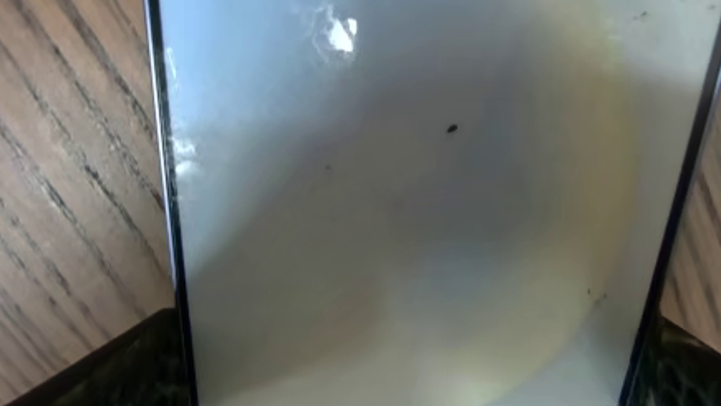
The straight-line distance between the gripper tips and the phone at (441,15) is 57 millimeters.
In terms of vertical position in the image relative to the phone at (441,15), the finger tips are further down.
